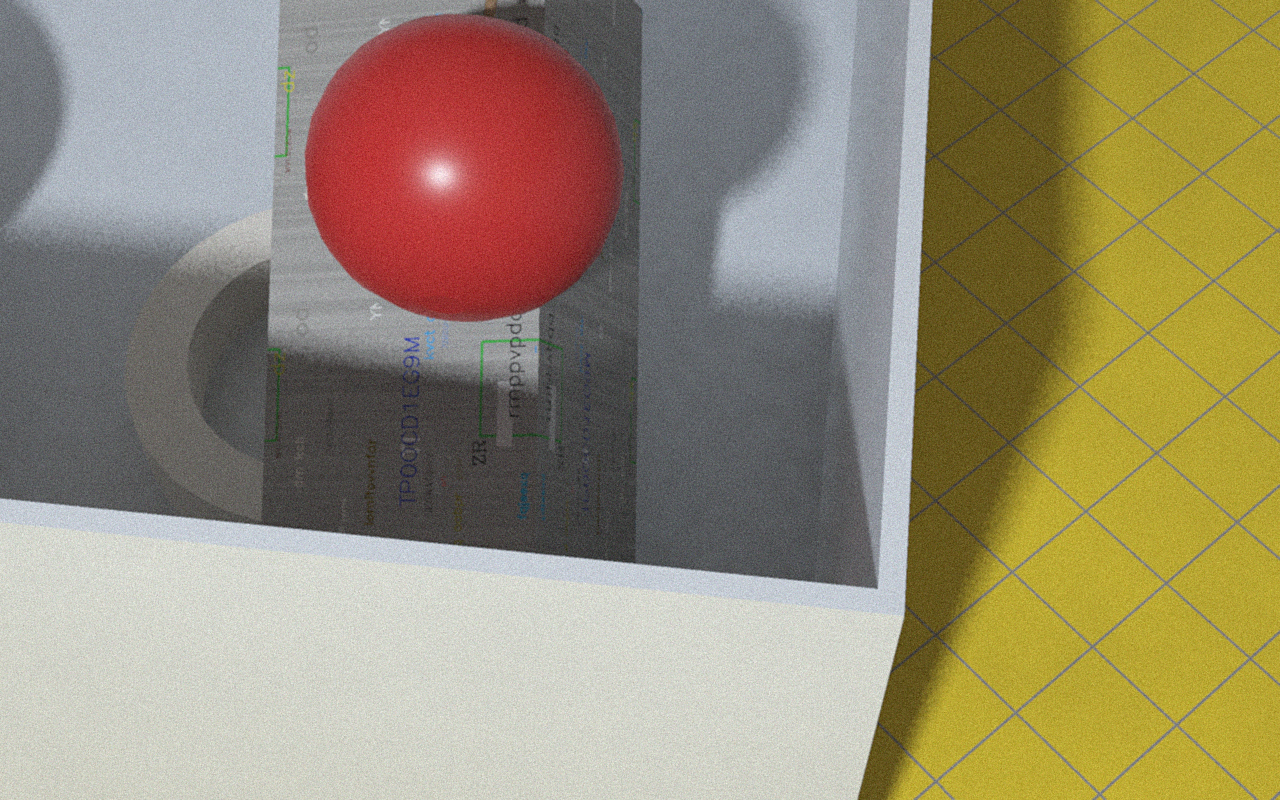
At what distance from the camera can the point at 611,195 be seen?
395mm

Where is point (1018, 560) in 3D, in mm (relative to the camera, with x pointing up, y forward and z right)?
(-44, 549, 105)

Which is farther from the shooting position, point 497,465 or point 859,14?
point 859,14

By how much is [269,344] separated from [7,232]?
193 mm

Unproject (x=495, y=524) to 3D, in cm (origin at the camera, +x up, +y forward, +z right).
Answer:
(-2.7, 42.8, -3.1)

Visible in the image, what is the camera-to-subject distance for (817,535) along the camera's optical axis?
549mm

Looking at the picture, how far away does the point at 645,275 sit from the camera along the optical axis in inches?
23.53

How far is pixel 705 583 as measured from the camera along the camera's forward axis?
0.973ft

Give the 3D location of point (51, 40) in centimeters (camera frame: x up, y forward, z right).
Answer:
(11.7, 64.9, -19.2)

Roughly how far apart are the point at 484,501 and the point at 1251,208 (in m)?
0.30

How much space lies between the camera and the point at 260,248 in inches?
22.54

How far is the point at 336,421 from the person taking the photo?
44.3 cm

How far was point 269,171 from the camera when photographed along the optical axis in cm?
61.9

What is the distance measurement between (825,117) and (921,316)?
8.0 centimetres

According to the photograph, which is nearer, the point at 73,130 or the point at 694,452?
the point at 694,452

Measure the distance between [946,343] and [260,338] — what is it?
0.664 feet

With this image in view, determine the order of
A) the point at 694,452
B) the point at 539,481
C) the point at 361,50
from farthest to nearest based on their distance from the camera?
the point at 694,452, the point at 539,481, the point at 361,50

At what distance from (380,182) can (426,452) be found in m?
0.08

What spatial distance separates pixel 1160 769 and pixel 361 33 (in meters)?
0.28

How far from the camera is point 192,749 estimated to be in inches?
14.57

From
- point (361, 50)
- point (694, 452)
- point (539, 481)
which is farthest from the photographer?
point (694, 452)

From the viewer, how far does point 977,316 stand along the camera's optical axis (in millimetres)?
594
